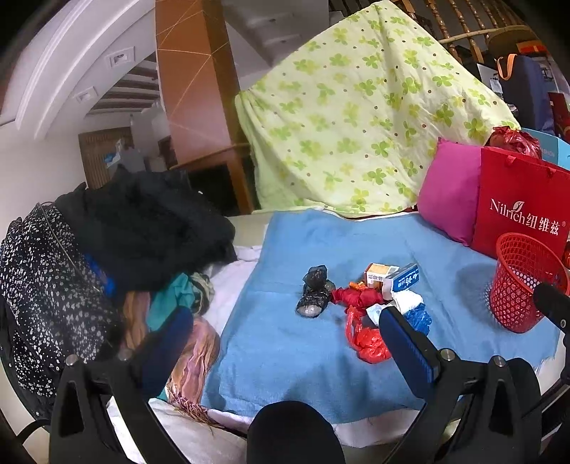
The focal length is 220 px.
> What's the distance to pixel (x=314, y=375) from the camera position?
around 14.1 inches
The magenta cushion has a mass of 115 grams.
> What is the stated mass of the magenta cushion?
115 grams
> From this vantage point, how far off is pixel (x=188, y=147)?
around 42.9 inches
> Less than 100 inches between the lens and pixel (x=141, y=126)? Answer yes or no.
no
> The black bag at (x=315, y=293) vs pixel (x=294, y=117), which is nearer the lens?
the black bag at (x=315, y=293)
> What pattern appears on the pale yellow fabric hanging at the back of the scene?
The pale yellow fabric bears a green leafy or floral pattern.
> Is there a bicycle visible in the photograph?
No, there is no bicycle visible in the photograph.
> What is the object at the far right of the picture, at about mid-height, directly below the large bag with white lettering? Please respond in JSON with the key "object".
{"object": "red perforated basket"}
